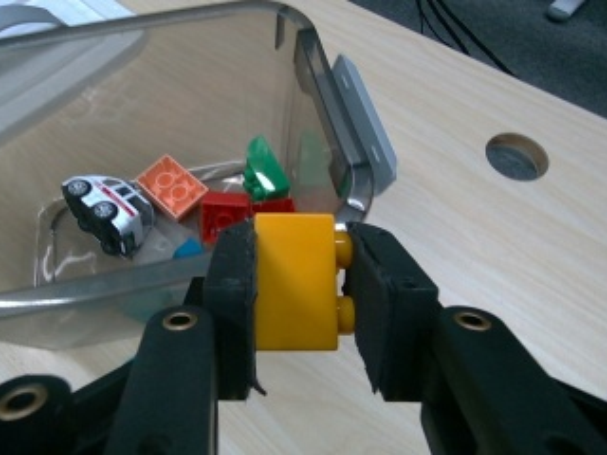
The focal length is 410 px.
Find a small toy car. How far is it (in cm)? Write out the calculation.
Location: (109, 205)
Edges: (77, 177), (141, 241)
Span in the image = sqrt((141 - 77)^2 + (241 - 177)^2) = 91 px
Physical span: about 6.2 cm
Distance = focal length * physical span / span in the image = 410 * 6.2 / 91 = 27.9 cm
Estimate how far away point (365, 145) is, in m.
0.217
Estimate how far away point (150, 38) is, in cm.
24.3
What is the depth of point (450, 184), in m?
0.327
